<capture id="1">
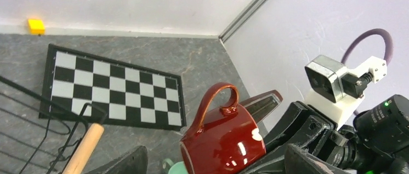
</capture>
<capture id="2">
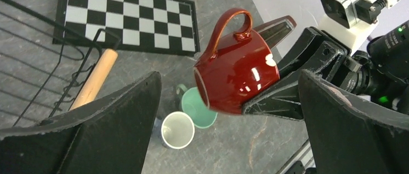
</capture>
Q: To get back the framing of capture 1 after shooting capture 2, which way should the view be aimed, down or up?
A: Up.
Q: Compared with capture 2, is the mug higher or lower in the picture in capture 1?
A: Lower.
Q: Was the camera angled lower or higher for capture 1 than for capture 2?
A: Higher.
